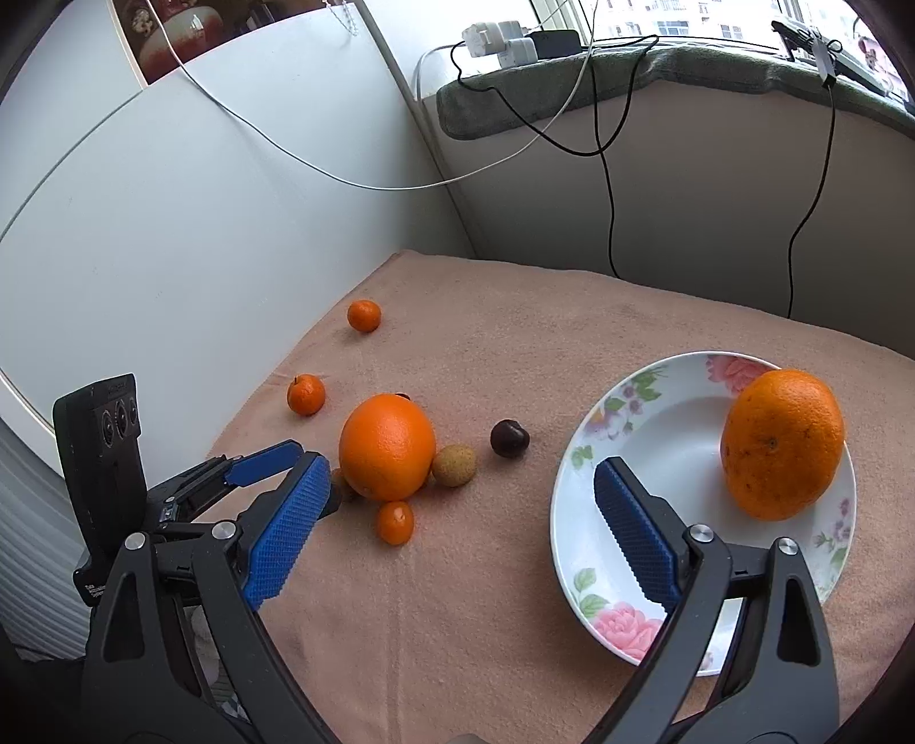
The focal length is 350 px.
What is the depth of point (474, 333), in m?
0.311
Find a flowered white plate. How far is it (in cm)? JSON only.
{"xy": [662, 419], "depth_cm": 18.0}
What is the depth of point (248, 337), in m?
0.355
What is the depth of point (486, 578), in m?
0.173
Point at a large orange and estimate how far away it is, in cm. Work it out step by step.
Location: (386, 438)
Opposite edges: (341, 433), (431, 461)
Size in the image = sqrt((431 - 341)^2 + (461 - 433)^2) = 94 px
True size: about 6.0 cm
Depth = focal length * true size / size in the image = 350 * 6.0 / 94 = 22.3 cm
